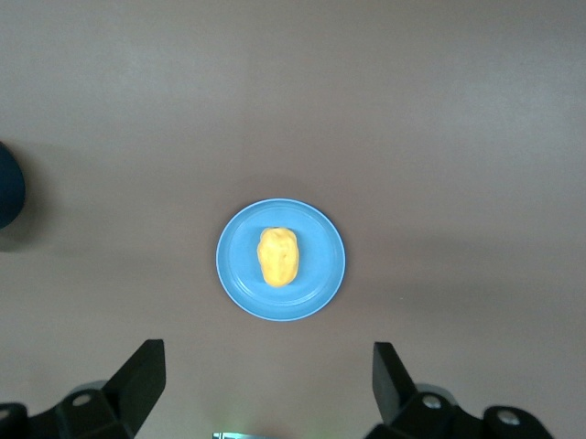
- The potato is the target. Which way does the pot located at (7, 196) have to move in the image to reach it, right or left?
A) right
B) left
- A
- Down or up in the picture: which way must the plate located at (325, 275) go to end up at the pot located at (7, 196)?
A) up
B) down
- A
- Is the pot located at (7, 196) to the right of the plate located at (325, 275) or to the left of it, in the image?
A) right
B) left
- B
